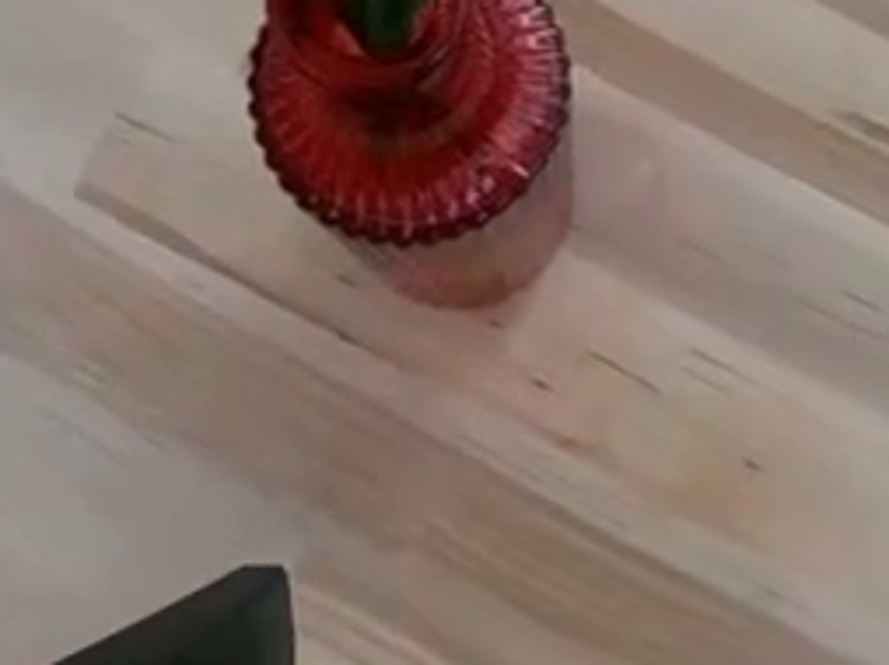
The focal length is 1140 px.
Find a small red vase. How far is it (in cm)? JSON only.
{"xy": [411, 138], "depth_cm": 19.4}
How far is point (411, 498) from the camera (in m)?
0.289
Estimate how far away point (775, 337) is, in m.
0.292
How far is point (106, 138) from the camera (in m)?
0.293
